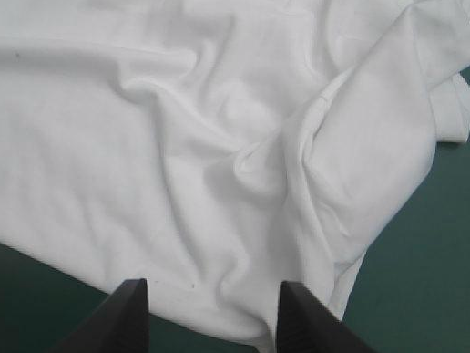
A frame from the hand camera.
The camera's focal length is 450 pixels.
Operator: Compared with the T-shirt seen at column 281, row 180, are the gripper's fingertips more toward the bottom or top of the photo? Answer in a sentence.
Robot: The gripper's fingertips are nearer the bottom of the photo than the T-shirt seen at column 281, row 180.
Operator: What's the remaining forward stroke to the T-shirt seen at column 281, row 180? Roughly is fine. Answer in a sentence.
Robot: The fingertips would draw even with the T-shirt seen at column 281, row 180 after a forward move of 17 cm.
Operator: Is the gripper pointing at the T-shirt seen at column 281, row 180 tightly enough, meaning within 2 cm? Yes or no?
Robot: no
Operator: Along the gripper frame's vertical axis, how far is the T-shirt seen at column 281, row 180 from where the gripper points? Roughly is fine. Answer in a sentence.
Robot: The up/down move of the end effector in its own frame that lines it up with the T-shirt seen at column 281, row 180 is 2 cm down.
